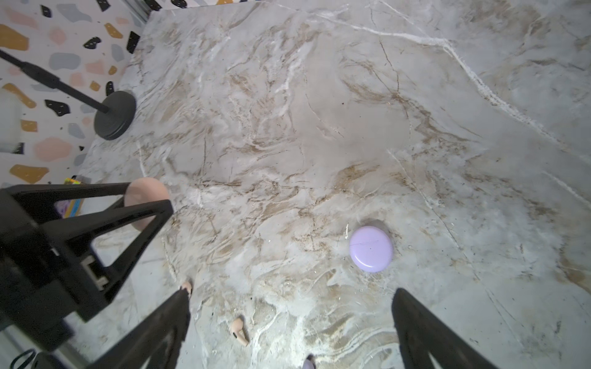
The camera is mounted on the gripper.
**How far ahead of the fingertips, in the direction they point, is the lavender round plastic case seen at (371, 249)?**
12.0 centimetres.

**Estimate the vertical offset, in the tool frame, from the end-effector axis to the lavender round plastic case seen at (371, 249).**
8.7 centimetres down.

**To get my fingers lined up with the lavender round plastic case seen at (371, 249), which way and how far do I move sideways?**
9.6 centimetres right.

